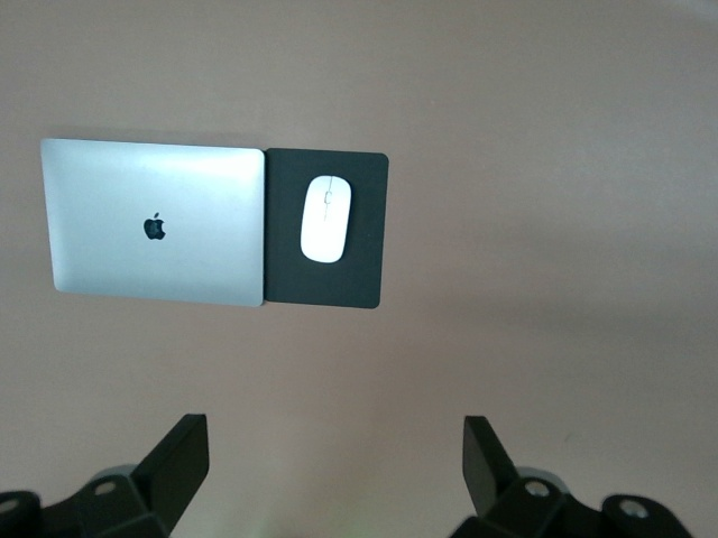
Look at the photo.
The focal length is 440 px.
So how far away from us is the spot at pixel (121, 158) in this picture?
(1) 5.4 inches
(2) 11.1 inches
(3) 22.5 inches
(3)
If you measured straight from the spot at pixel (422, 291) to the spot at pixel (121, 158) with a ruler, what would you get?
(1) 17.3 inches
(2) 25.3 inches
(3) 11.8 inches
(1)
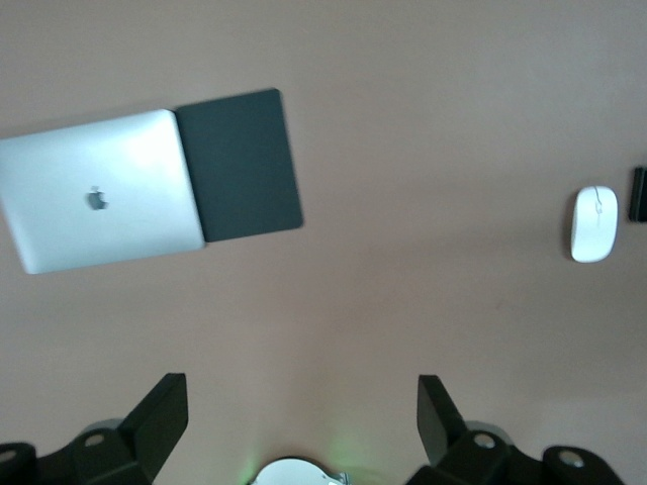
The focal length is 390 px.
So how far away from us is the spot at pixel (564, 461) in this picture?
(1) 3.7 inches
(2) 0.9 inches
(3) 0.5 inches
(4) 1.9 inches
(1)
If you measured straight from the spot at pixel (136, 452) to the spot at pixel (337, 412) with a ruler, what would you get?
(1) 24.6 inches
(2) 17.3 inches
(1)
